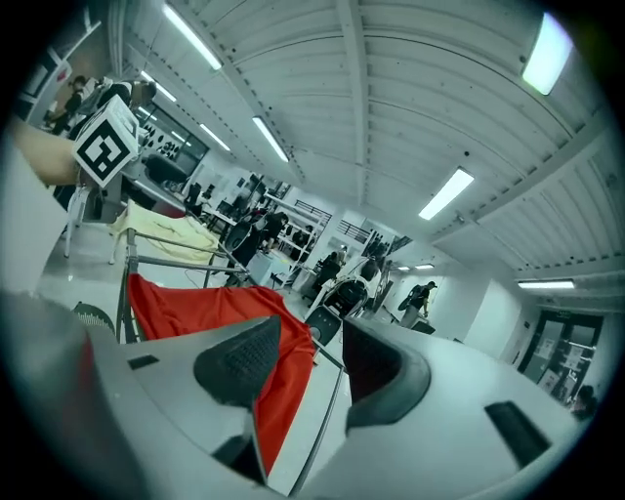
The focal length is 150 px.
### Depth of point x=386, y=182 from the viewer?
Estimated at 2.39 m.

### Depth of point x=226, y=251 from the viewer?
Estimated at 0.67 m.

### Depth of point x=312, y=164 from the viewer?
Estimated at 3.23 m.

